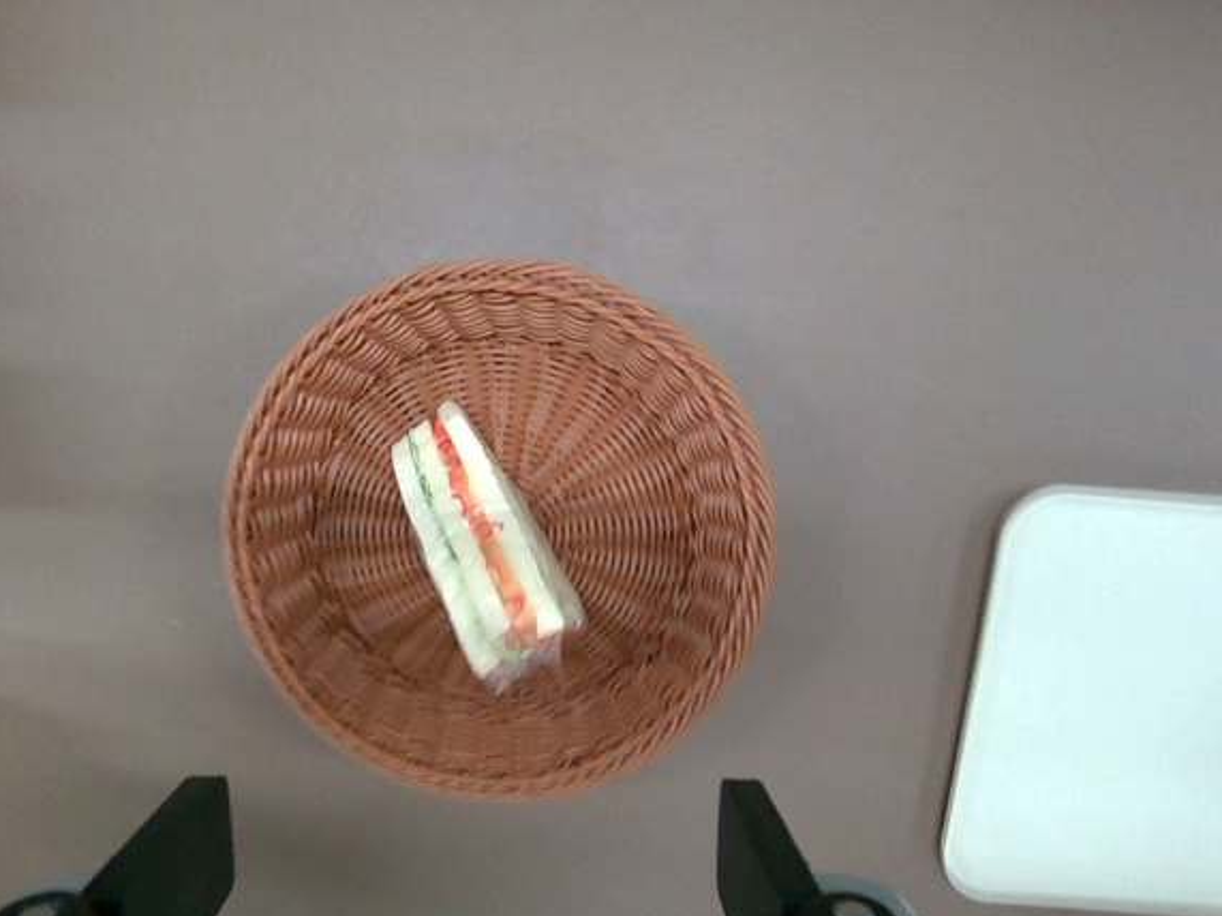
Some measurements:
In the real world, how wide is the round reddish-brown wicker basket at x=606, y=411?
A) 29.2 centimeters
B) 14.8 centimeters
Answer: A
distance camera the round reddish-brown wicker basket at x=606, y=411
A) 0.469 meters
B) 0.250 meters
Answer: A
